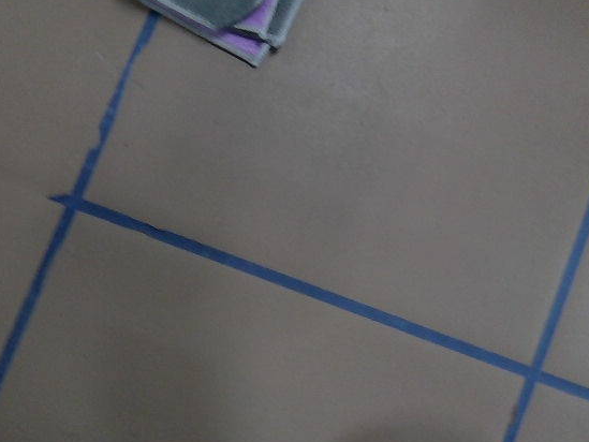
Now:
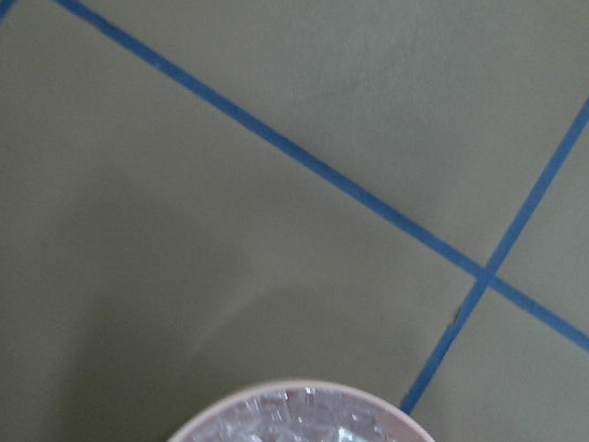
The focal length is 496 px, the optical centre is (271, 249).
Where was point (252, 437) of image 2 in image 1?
out of view
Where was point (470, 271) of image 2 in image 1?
[518, 372]
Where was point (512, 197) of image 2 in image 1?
[540, 297]
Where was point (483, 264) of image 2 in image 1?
[528, 363]
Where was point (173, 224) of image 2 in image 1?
[247, 390]
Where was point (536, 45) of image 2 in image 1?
[533, 157]
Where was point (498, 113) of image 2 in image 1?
[512, 225]
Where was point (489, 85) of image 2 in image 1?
[499, 202]
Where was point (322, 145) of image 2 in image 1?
[364, 289]
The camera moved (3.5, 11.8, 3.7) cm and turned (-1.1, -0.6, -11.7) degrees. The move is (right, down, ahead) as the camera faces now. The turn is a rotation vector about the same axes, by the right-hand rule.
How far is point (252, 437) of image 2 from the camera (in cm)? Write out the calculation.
Same point in image 1: out of view, so can't triangulate
Depth by eye ≈ 32.1 cm
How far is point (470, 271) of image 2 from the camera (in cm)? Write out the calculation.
Same point in image 1: (518, 372)
Lens distortion: small
Corrected for the turn = (518, 372) rotated by (1.1, 0.6, 11.7) degrees = (494, 411)
Parallax in y = 411 - 271 = 140 px
Pixels from centre = 411 - 249 = 162 px
Depth = (focal length × move down - pixels from centre × move ahead) / parallax = (496 × 11.8 - 162 × 3.7) / 140 = (5852.8 - 599.4) / 140 = 5253.4 / 140 = 37.5 cm
